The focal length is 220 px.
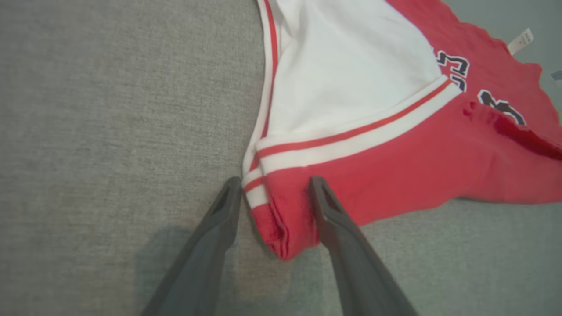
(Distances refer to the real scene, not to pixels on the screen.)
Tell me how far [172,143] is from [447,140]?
0.166m

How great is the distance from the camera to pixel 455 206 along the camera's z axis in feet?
0.489

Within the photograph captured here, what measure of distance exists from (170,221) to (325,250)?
0.235 feet

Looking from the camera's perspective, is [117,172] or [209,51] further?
[209,51]

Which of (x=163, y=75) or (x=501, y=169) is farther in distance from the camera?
(x=501, y=169)

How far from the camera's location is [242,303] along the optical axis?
88 mm

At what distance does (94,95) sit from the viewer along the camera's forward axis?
3.51 inches

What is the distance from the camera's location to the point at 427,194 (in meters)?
0.128

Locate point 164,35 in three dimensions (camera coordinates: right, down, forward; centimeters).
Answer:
(-6.0, -6.2, 11.0)

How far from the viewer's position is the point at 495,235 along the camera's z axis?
6.33 inches

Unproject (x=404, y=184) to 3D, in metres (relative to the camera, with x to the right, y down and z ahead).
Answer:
(0.072, 0.017, 0.124)

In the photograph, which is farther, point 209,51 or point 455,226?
point 455,226

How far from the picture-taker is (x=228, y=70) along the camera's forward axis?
115 millimetres

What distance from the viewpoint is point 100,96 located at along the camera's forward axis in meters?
0.090

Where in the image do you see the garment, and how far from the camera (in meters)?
(395,175), 0.123 meters

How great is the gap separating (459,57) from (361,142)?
18.7 centimetres

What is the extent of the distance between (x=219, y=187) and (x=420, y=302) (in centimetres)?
13.2

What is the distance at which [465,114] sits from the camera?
167 millimetres
